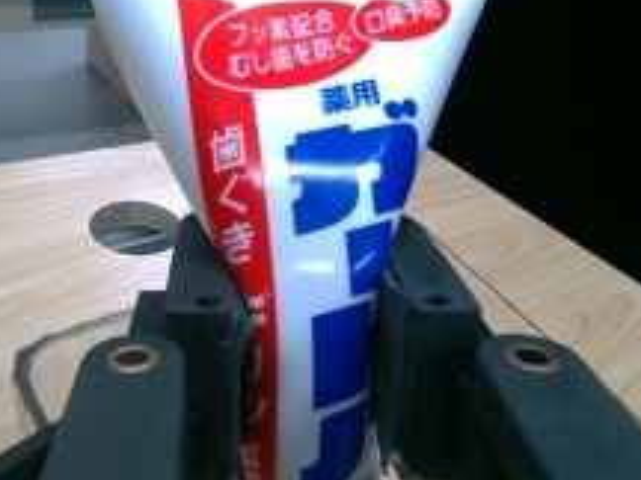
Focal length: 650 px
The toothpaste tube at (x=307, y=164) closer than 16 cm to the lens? Yep
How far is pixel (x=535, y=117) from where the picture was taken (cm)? 110.6
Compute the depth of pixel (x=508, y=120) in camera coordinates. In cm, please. 114.7
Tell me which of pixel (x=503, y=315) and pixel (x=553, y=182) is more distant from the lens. pixel (x=553, y=182)
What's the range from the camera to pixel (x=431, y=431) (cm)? 8.5
